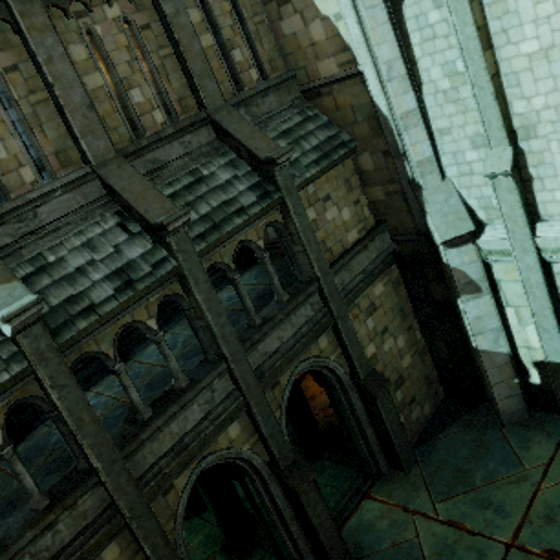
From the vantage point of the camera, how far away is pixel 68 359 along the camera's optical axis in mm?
10513

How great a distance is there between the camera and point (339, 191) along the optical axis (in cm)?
1507

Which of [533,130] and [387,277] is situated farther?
[387,277]

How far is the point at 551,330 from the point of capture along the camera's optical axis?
14.0 m

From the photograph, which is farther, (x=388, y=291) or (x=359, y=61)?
(x=388, y=291)

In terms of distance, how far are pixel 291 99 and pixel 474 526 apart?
11387 millimetres

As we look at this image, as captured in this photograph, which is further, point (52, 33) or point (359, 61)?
point (359, 61)

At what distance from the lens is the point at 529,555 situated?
12.7 metres

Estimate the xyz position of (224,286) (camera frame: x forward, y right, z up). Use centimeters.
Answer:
(1944, -181, -14)

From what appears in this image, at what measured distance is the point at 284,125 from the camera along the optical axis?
14.8 meters

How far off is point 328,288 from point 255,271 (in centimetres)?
560

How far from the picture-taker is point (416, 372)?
17.0 metres

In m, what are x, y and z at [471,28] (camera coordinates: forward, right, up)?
(11.58, 3.97, 5.22)

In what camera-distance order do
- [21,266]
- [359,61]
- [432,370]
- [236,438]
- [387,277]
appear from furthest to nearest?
[432,370] > [387,277] > [359,61] > [236,438] > [21,266]

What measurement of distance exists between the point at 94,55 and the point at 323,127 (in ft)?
19.9

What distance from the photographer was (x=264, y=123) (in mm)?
14597

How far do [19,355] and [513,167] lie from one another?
10.3 meters

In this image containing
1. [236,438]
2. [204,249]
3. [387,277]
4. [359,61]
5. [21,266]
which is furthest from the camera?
[387,277]

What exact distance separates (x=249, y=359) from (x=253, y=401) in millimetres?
892

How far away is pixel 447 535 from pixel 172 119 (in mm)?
11415

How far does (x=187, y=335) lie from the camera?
17.0 metres

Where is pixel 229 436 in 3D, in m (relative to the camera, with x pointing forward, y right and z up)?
(12.73, -1.04, -3.24)

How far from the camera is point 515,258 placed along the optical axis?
44.4ft
